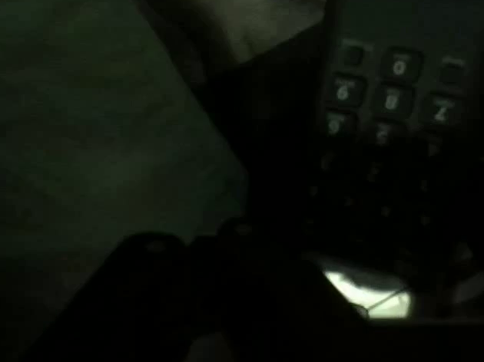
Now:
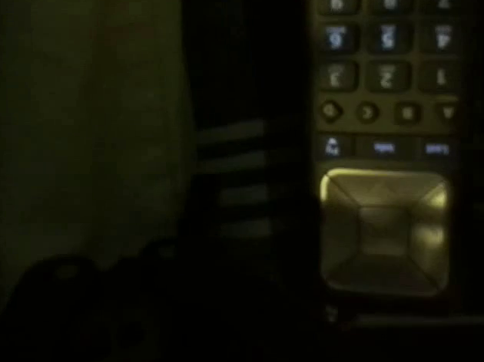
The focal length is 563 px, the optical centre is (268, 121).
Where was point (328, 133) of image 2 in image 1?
moved
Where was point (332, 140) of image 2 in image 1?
moved
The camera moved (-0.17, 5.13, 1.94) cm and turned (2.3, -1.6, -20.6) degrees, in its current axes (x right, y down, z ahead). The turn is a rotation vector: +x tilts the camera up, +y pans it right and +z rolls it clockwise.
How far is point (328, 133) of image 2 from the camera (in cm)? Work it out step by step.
In image 1: it moved, so can't triangulate
Depth: about 15.1 cm
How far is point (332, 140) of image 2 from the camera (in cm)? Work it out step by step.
In image 1: it moved, so can't triangulate
Depth: about 15.1 cm
